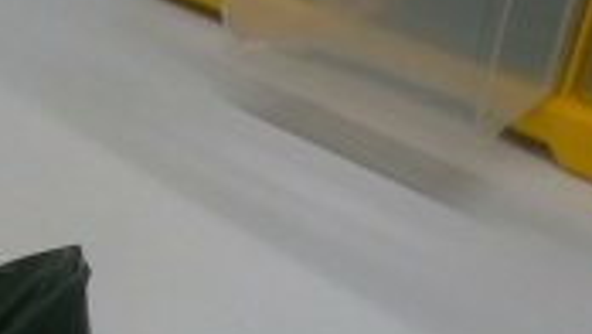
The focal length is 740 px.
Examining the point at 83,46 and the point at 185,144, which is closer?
the point at 185,144

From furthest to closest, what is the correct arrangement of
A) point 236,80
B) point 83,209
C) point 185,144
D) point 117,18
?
point 117,18 > point 236,80 > point 185,144 > point 83,209

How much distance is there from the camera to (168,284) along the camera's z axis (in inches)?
8.67

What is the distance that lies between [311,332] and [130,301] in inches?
2.07

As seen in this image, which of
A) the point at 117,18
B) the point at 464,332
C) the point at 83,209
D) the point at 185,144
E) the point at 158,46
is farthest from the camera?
the point at 117,18

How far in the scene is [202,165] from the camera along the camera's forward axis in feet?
0.925

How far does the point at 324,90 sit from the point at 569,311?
120 millimetres

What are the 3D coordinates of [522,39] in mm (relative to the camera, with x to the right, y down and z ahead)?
(76, -42, 249)

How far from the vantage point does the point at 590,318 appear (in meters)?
0.221

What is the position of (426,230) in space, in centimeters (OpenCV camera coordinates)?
(4.6, 2.2, 25.6)

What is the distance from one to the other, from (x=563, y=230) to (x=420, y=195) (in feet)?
0.174

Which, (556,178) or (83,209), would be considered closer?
(83,209)

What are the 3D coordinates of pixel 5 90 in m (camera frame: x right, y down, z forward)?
(-0.122, -0.031, 0.321)

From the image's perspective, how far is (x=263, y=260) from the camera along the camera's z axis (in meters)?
0.234

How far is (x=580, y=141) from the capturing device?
293 mm

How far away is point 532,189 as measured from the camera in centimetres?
28.8

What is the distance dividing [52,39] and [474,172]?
0.706 ft

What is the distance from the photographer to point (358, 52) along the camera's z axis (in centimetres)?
26.5

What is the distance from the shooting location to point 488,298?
22.6cm

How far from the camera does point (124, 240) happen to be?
0.237m

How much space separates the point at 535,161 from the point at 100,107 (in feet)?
0.600

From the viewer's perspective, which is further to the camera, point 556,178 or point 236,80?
point 236,80

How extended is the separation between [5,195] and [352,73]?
0.417ft
